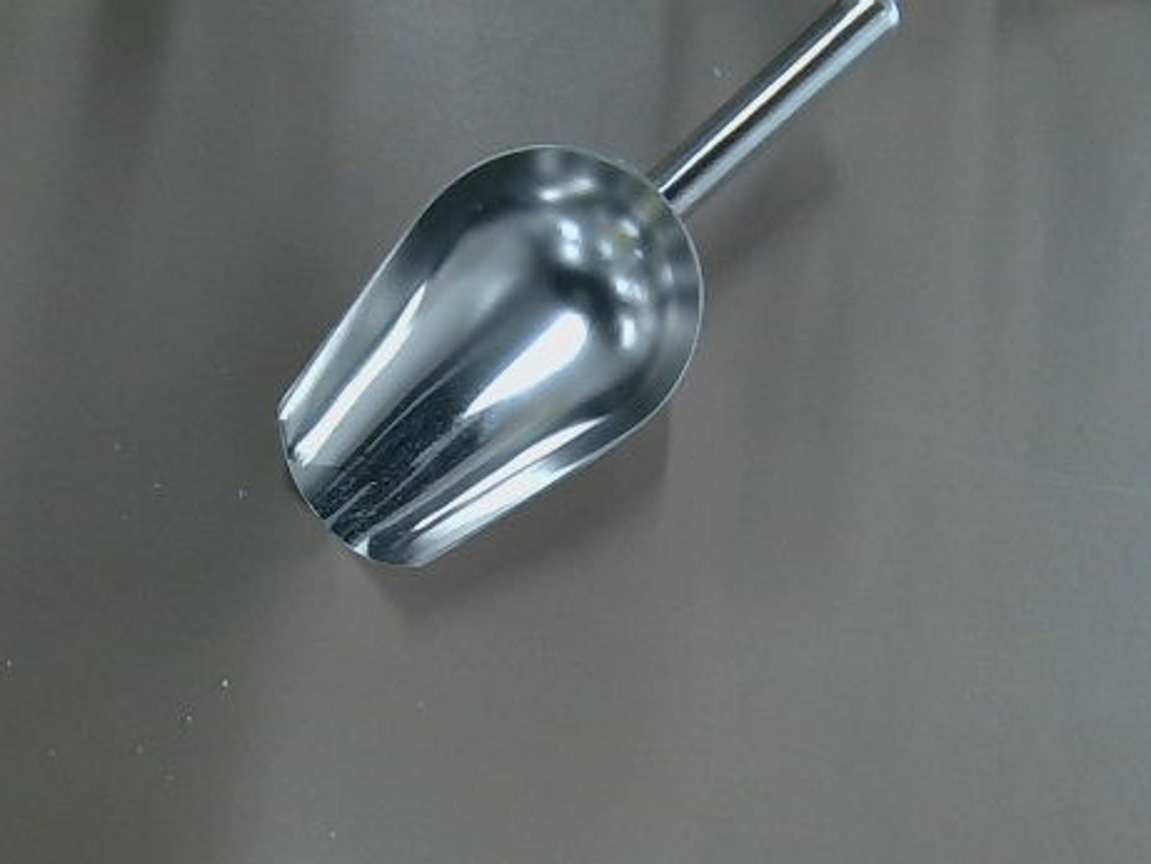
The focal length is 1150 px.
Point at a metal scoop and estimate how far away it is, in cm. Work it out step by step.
Pixel: (525, 325)
Endpoints: (487, 160), (696, 334)
Span in pixels = √((696 - 487)² + (334 - 160)²) = 272 px
True span ≈ 8.4 cm
Distance = focal length · true span / span in pixels = 1150 · 8.4 / 272 = 35.5 cm
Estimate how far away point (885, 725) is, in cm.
39.3
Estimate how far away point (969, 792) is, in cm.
39.3
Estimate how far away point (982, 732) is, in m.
0.395
